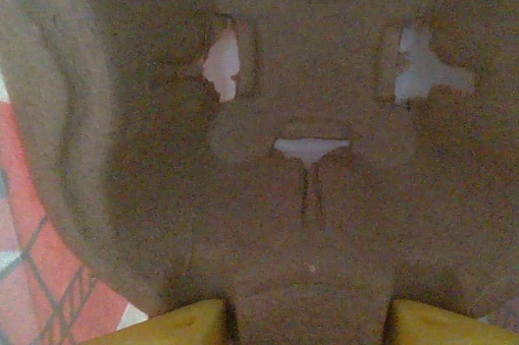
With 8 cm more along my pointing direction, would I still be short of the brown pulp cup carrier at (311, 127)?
No
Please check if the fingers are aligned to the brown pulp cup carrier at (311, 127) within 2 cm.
No
